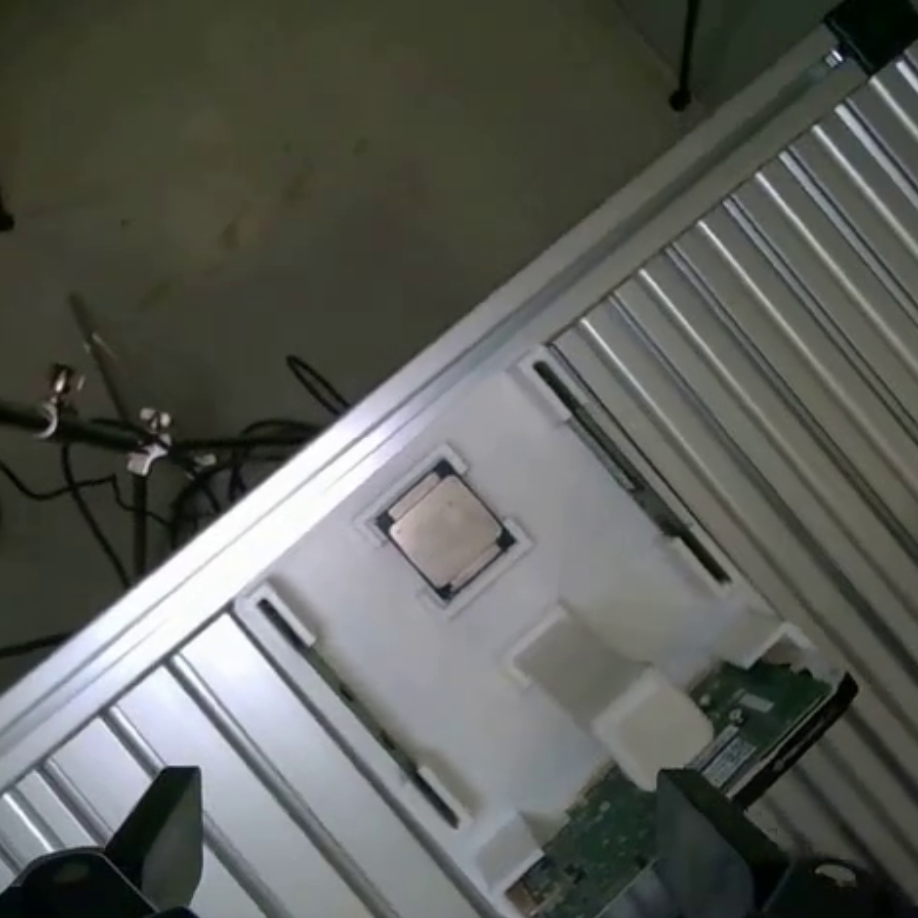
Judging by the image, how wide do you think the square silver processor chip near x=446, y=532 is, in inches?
2.0 inches

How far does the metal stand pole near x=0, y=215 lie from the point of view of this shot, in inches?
48.1 inches

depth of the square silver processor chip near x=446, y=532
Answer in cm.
35.8 centimeters

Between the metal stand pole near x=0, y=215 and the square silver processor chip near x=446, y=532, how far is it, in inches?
45.5 inches

